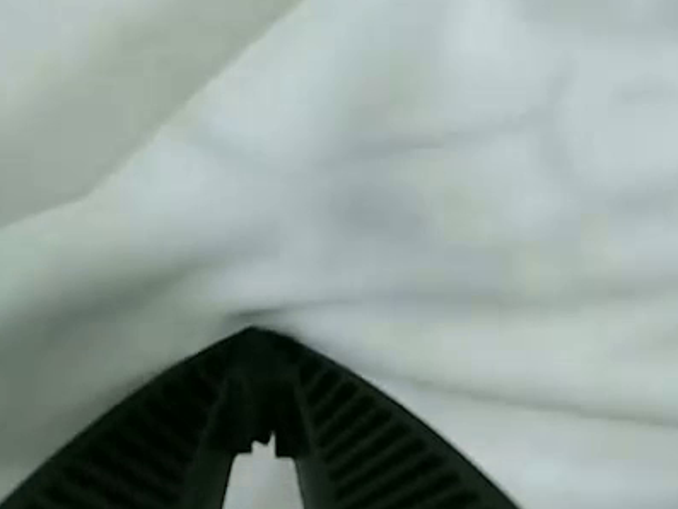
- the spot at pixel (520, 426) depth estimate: 0.160 m
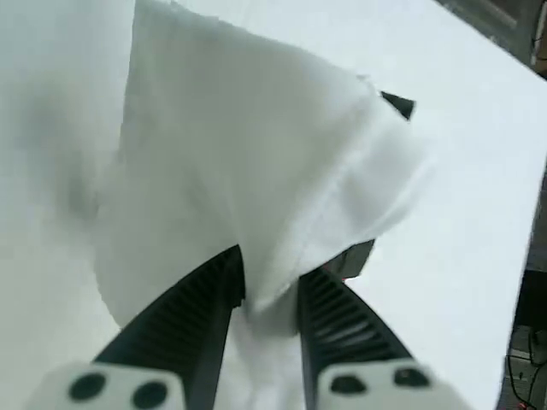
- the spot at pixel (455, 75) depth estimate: 0.380 m
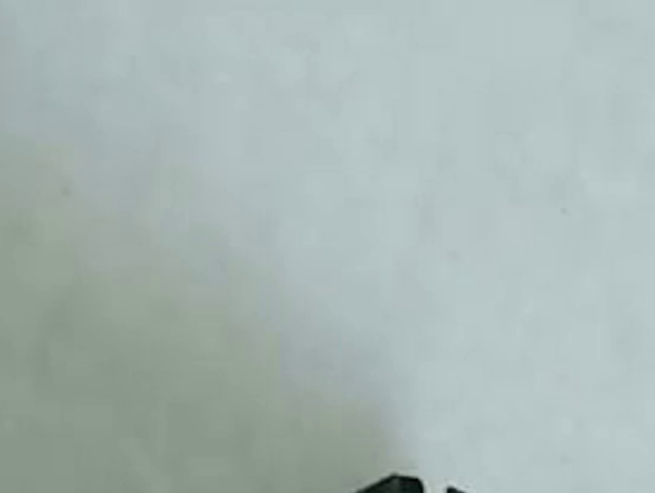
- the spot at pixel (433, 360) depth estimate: 0.133 m
